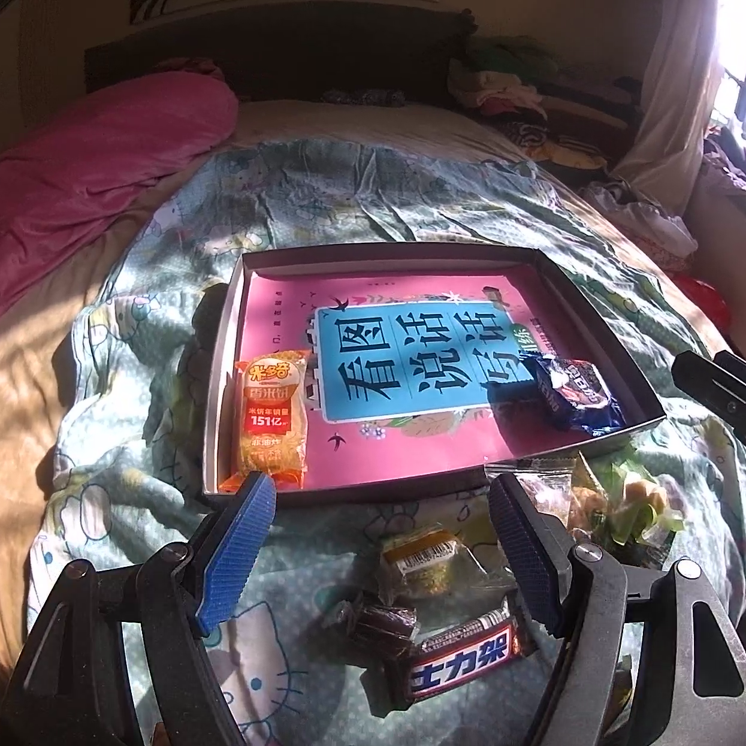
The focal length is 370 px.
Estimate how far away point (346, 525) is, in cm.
17.9
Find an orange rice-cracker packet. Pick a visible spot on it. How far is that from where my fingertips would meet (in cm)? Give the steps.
Where the fingertips would meet: pixel (385, 477), depth ≈ 13.1 cm
Orange rice-cracker packet: pixel (271, 434), depth ≈ 18.9 cm
Ahead = object depth - fingertip depth = 18.9 - 13.1 = 5.8 cm
Right of the fingertips ≈ -6.0 cm
Down from the fingertips ≈ -0.6 cm
Total distance = √(ahead² + right² + down²) = √(5.8² + (-6.0)² + (-0.6)²) = 8.4 cm
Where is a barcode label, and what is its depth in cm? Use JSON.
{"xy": [424, 558], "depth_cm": 15.8}
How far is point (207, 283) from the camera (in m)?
0.304
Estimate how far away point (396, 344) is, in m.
0.276
